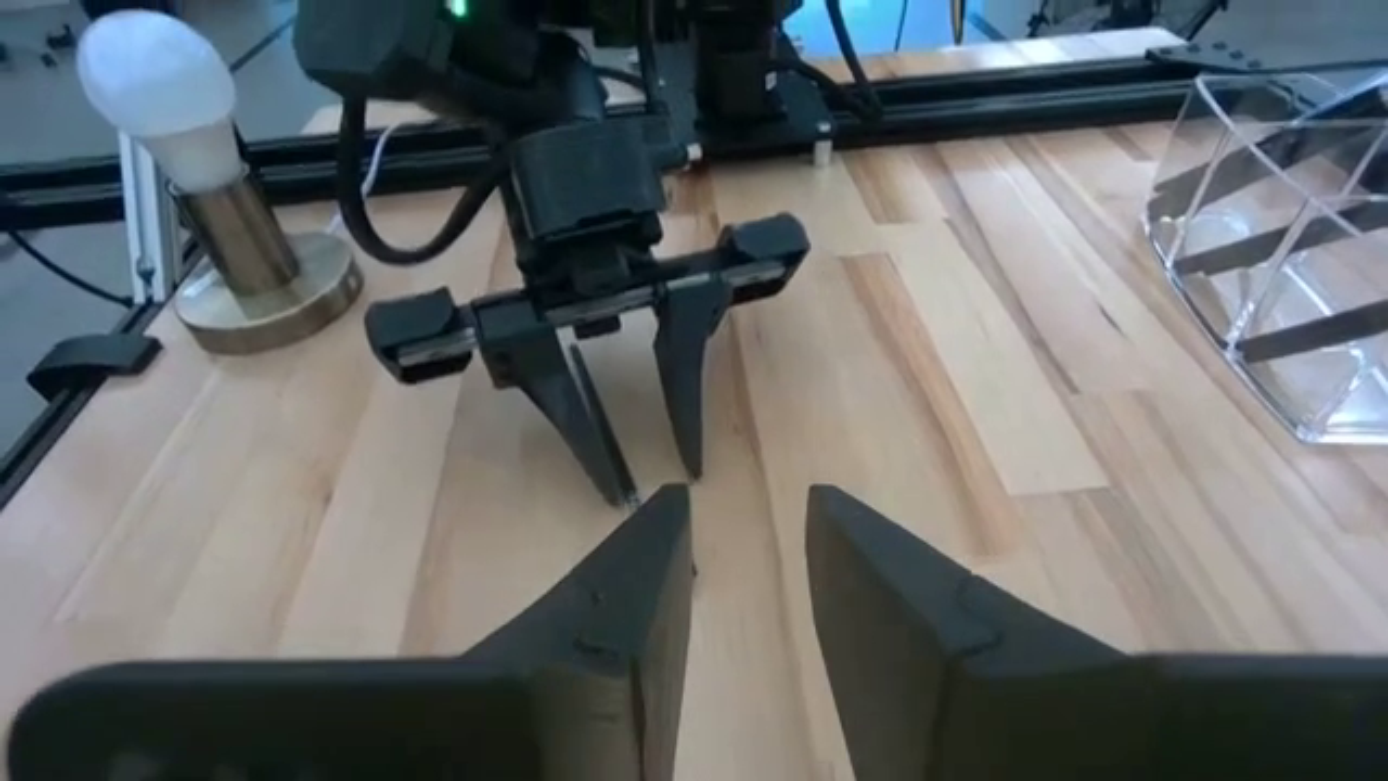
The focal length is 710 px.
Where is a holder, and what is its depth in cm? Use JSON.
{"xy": [272, 285], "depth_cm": 38.0}
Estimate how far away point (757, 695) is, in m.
0.226
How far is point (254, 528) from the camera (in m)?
0.289
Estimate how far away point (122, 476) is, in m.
0.315
